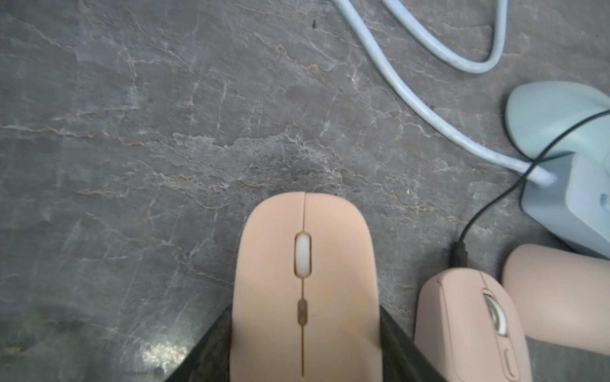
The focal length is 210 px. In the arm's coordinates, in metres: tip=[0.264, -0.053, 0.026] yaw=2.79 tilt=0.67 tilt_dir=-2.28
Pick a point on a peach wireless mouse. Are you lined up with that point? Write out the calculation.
Peach wireless mouse: pixel (306, 324)
Going straight down, the gripper lands at: (303, 313)
Error right in the picture ≈ -0.005 m
Error up in the picture ≈ 0.003 m
Picture right, in the arm's axes = (cos(yaw), sin(yaw)) = (cos(2.79), sin(2.79)) = (-0.939, 0.344)
Picture up, in the arm's axes = (-sin(yaw), cos(yaw)) = (-0.344, -0.939)
Move = error right × picture right + error up × picture up = -0.005 × (-0.939, 0.344) + 0.003 × (-0.344, -0.939) = (0.004, -0.005) m
Goal = tip + move = (0.264, -0.053) + (0.004, -0.005) = (0.268, -0.058) m
Distance to move = √(0.004² + (-0.005)²) = 0.006 m
Lined up (within 0.02 m)? 0.006 < 0.02, so yes
